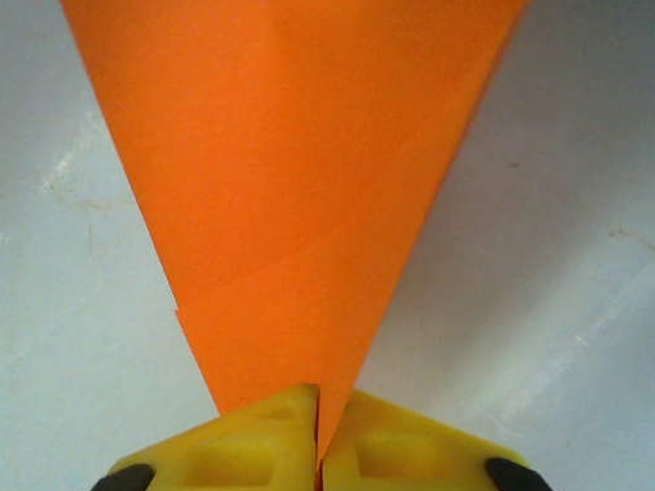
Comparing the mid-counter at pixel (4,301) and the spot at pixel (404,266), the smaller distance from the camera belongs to the spot at pixel (404,266).
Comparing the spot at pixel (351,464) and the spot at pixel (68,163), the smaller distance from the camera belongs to the spot at pixel (351,464).
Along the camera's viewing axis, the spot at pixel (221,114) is 0.107 m out.
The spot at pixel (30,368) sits 0.121 m from the camera.
